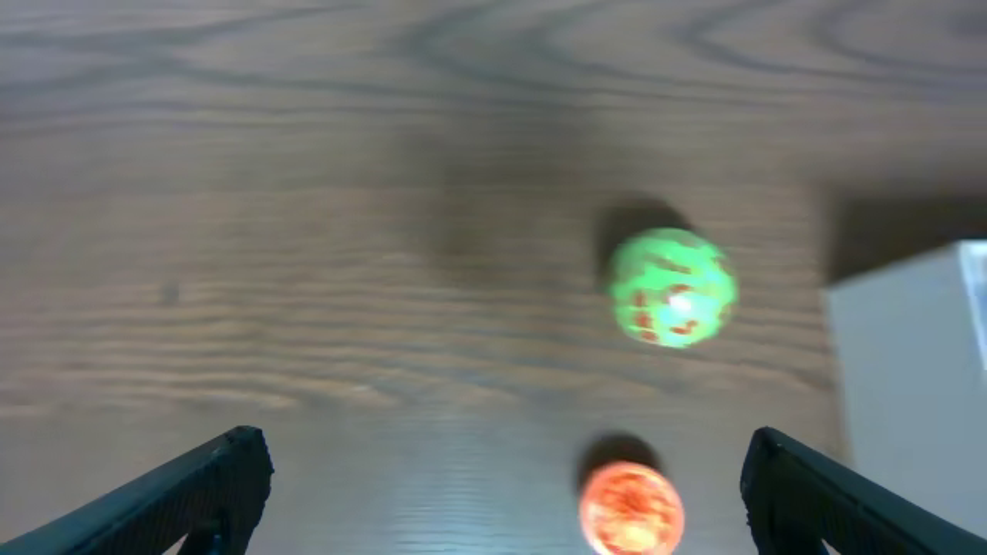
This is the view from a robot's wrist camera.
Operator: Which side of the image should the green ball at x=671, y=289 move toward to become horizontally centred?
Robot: left
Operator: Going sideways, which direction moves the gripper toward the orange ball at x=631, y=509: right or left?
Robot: right
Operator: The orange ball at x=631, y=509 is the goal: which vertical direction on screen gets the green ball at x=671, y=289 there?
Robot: down
